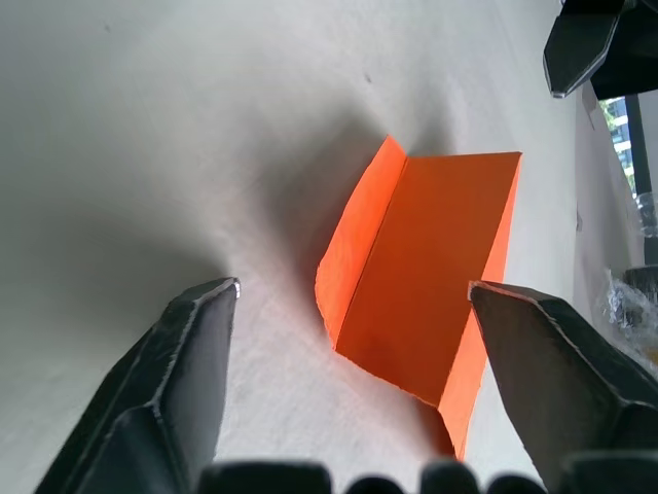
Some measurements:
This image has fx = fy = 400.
Prompt: What's the z-distance of pixel (110, 73) from the camera (inches)? Tell me briefly.
Response: Approximately 3.7 inches.

Prompt: I need to know: is pixel (266, 171) nearer the camera than pixel (560, 328) is? True or false?
Response: false

Prompt: Is pixel (211, 183) farther from the camera than pixel (384, 425), or is it the other way around? Tell me briefly.
Response: That's pixel (384, 425).

Prompt: How far is pixel (134, 298) from me, looking through this camera (inches)? Tell me briefly.
Response: Somewhere near 3.5 inches.

